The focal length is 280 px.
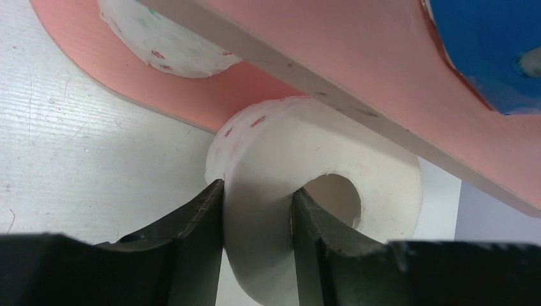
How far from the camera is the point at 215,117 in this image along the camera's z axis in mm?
225

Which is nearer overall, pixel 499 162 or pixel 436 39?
pixel 436 39

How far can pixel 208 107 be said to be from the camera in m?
0.222

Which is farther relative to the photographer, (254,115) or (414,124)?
(254,115)

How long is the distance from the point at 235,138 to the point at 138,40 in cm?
8.9

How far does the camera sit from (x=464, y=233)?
46.5cm

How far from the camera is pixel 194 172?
0.248m

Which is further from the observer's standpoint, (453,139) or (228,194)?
(228,194)

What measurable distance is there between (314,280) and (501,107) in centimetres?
9.4

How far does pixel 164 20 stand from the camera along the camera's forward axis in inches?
4.73

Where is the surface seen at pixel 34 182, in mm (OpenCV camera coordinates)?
(-169, 18, 196)

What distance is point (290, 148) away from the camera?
119 millimetres

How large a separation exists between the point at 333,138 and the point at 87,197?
19.5 centimetres

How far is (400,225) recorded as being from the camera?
14.4 cm

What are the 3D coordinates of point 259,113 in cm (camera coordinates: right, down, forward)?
(-0.5, -2.3, 14.4)

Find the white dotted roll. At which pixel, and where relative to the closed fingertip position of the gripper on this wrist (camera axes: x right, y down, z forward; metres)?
(307, 160), offset (0.022, -0.015, -0.027)

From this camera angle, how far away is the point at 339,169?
0.127 metres

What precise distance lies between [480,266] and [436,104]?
0.073 meters
